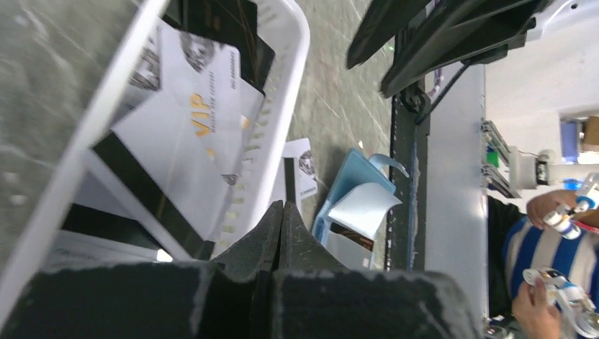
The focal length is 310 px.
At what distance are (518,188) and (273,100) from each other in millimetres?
1061

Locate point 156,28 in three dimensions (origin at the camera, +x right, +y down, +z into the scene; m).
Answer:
(-0.080, -0.079, 0.173)

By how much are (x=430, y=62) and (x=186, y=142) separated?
0.131 m

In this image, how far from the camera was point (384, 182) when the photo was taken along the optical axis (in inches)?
13.83

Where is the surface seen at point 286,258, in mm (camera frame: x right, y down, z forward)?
(-3, 23, 80)

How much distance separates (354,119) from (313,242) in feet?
0.931

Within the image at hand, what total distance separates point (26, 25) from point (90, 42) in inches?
1.02

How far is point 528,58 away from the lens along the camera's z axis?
4.570 feet

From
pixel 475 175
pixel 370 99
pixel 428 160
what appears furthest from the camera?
pixel 475 175

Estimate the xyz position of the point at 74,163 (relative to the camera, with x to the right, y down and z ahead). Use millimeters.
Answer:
(-90, -2, 123)

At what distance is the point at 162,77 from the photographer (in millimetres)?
174

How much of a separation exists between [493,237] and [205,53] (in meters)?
1.148

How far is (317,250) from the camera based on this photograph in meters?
0.087

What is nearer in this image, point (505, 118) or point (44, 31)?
point (44, 31)

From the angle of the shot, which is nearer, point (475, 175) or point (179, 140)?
point (179, 140)

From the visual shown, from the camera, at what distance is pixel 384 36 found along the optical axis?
15.5 cm

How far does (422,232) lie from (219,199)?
14.99 inches

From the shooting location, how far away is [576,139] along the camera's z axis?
198.9cm

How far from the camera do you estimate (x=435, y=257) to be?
52.3 cm

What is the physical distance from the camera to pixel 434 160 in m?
0.542

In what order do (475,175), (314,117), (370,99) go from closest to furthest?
(314,117)
(370,99)
(475,175)

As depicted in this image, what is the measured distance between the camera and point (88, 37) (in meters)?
0.166

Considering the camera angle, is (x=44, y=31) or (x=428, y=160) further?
(x=428, y=160)
